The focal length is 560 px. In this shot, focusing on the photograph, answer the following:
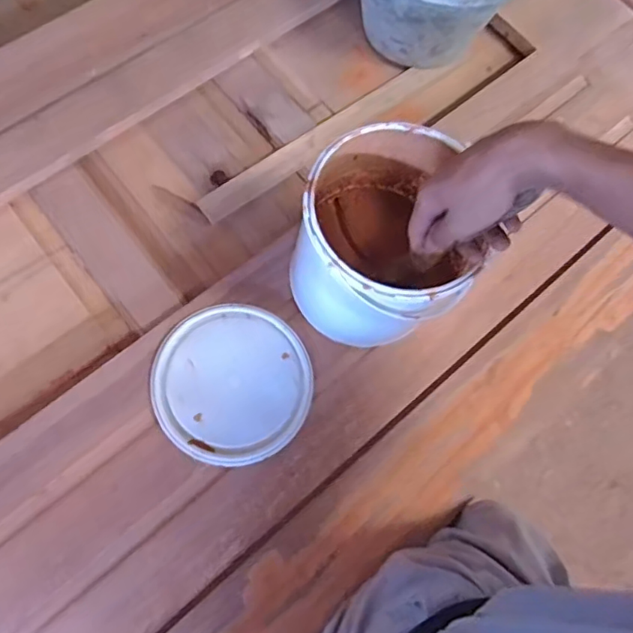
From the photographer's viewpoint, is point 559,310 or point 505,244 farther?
point 559,310

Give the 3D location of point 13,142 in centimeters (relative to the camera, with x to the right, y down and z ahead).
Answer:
(-39.1, -22.4, 67.6)

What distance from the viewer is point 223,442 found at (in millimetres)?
601

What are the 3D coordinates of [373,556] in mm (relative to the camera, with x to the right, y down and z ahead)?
(57, 250, 602)

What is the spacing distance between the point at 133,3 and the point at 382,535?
75.0cm

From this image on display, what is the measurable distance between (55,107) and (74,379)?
14.06 inches

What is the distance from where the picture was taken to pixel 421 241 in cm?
50.0

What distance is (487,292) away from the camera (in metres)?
0.710

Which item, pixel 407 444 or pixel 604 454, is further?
pixel 604 454

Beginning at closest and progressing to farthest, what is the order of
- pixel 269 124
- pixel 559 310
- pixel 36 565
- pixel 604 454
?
1. pixel 36 565
2. pixel 559 310
3. pixel 269 124
4. pixel 604 454

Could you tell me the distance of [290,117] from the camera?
783 mm

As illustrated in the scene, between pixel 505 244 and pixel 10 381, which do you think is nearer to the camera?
pixel 505 244

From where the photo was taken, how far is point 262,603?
22.04 inches

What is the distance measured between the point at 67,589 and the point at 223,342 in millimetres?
294

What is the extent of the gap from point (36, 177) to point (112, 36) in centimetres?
21.6

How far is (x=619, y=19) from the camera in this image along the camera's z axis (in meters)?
0.888

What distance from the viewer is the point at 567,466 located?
1582 mm

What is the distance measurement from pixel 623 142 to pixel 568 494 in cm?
105.8

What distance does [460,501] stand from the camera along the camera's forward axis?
623 millimetres

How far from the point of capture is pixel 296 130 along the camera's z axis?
77.5 centimetres

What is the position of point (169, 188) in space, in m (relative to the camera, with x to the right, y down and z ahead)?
(-0.198, -0.172, 0.722)

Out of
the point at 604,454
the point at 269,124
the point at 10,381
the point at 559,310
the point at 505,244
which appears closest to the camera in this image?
the point at 505,244

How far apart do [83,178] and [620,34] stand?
84.1 centimetres
